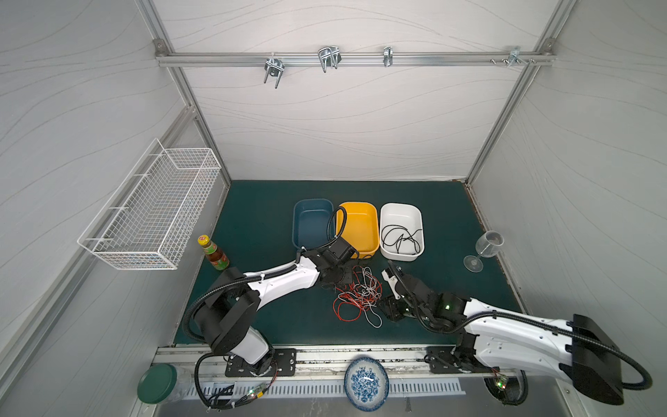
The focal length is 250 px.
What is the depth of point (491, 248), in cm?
86.6
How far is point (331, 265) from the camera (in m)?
0.633
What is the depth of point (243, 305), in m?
0.436
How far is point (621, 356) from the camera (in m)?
0.406
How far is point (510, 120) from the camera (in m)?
0.991
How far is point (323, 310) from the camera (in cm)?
84.7
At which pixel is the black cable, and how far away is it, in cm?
(413, 240), 101.8 cm
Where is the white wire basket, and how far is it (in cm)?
(145, 223), 68.5 cm
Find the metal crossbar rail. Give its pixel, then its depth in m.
(265, 59), 0.787 m
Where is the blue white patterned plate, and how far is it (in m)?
(367, 381), 0.712 m
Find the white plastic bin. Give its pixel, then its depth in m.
(402, 238), 1.005 m
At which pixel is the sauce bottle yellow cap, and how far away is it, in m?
(219, 261), 0.887 m
